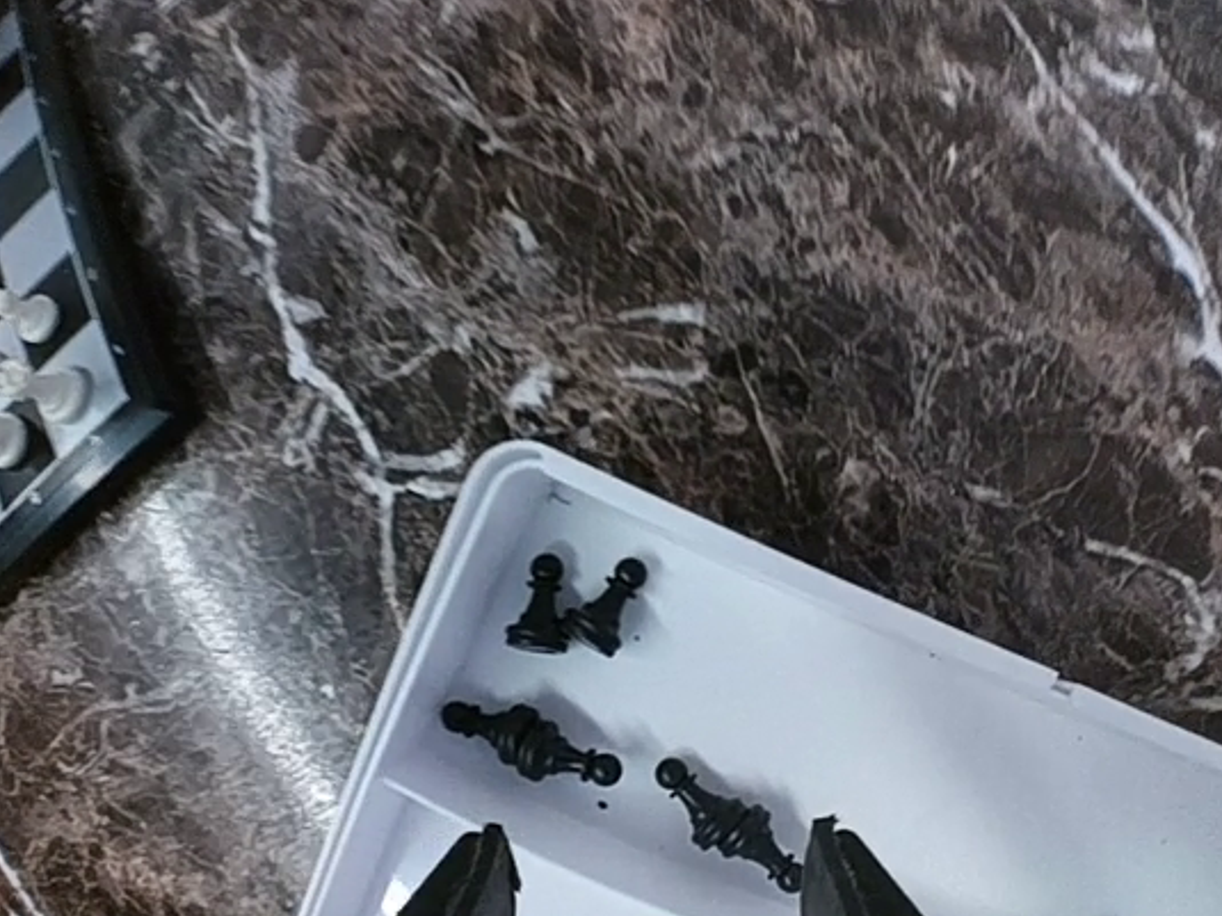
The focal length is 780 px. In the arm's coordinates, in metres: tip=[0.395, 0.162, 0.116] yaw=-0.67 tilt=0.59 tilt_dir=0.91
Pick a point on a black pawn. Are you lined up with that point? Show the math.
Black pawn: pixel (526, 738)
Going straight down, the gripper lands at: (661, 736)
Error right in the picture ≈ -0.032 m
Error up in the picture ≈ 0.000 m
Picture right, in the arm's axes = (cos(yaw), sin(yaw)) = (cos(-0.67), sin(-0.67)) = (0.784, -0.621)
Picture up, in the arm's axes = (-sin(yaw), cos(yaw)) = (0.621, 0.784)
Move = error right × picture right + error up × picture up = -0.032 × (0.784, -0.621) + 0.000 × (0.621, 0.784) = (-0.025, 0.020) m
Target = tip + move = (0.395, 0.162) + (-0.025, 0.020) = (0.370, 0.182) m
Length of the move = √((-0.025)² + 0.020²) = 0.032 m
Lined up (within 0.02 m)? 0.032 ≥ 0.02, so no
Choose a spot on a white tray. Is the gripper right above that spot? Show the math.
White tray: pixel (1033, 812)
Going straight down, the gripper lands at: (661, 736)
Error right in the picture ≈ 0.102 m
Error up in the picture ≈ -0.027 m
Picture right, in the arm's axes = (cos(yaw), sin(yaw)) = (cos(-0.67), sin(-0.67)) = (0.784, -0.621)
Picture up, in the arm's axes = (-sin(yaw), cos(yaw)) = (0.621, 0.784)
Move = error right × picture right + error up × picture up = 0.102 × (0.784, -0.621) + (-0.027) × (0.621, 0.784) = (0.063, -0.085) m
Target = tip + move = (0.395, 0.162) + (0.063, -0.085) = (0.458, 0.077) m
Length of the move = √(0.063² + (-0.085)²) = 0.106 m
Lined up (within 0.02 m)? 0.106 ≥ 0.02, so no
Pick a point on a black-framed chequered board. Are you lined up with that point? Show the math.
Black-framed chequered board: pixel (28, 231)
Going straight down, the gripper lands at: (661, 736)
Error right in the picture ≈ -0.219 m
Error up in the picture ≈ 0.151 m
Picture right, in the arm's axes = (cos(yaw), sin(yaw)) = (cos(-0.67), sin(-0.67)) = (0.784, -0.621)
Picture up, in the arm's axes = (-sin(yaw), cos(yaw)) = (0.621, 0.784)
Move = error right × picture right + error up × picture up = -0.219 × (0.784, -0.621) + 0.151 × (0.621, 0.784) = (-0.078, 0.254) m
Target = tip + move = (0.395, 0.162) + (-0.078, 0.254) = (0.317, 0.416) m
Length of the move = √((-0.078)² + 0.254²) = 0.266 m
Lined up (within 0.02 m)? 0.266 ≥ 0.02, so no
